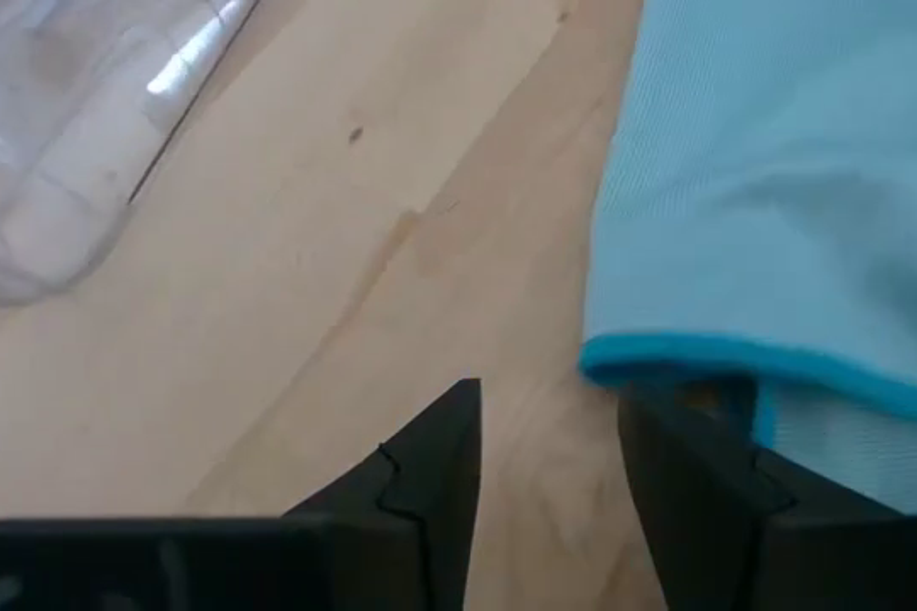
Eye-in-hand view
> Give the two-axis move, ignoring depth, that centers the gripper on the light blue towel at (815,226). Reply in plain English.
You point straight at the light blue towel after moving 7.4 cm right and 2.7 cm up.
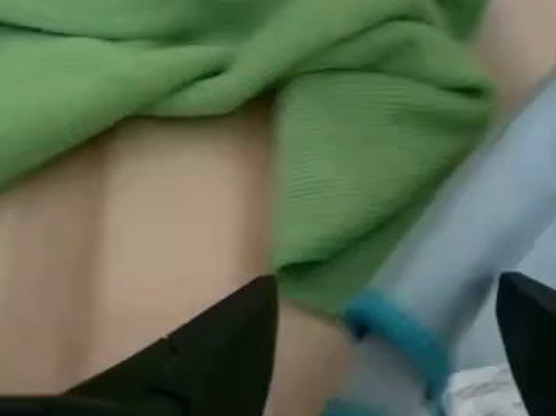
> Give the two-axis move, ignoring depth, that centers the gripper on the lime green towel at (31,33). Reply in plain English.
You point straight at the lime green towel after moving 10.1 cm left and 5.3 cm up.
